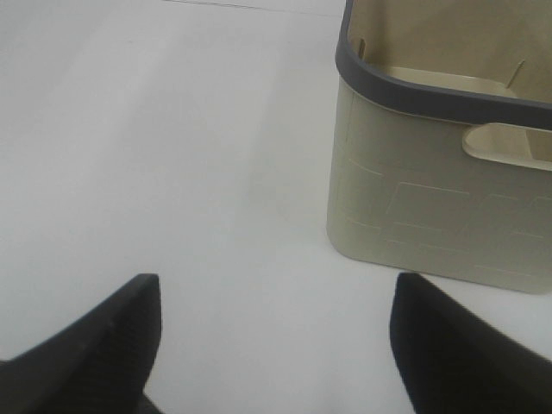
Compared with the surface at x=95, y=44, is the beige basket at x=415, y=207 farther from the camera?
No.

What is the distance between the surface at x=404, y=197 and the surface at x=66, y=112, measured point to point? Use mm. Digits only.
408

From this vantage point, how far off is the surface at x=374, y=329? Use mm. Digits only.
364

Of the surface at x=136, y=145 and the surface at x=404, y=197, which lies nearer to the camera?
surface at x=404, y=197

How far into the scene is the surface at x=253, y=72, counting from the camera? Use mm. Digits only.
574

Tell me the distance from the viewpoint to the surface at x=261, y=79. Use mm. Digits only.
566

For the log: distance between the beige basket at x=415, y=207 and the surface at x=374, y=329? Use mm. Digits only.
117

What's the range from the camera to the surface at x=66, y=112? Use mm. Digits only.
513

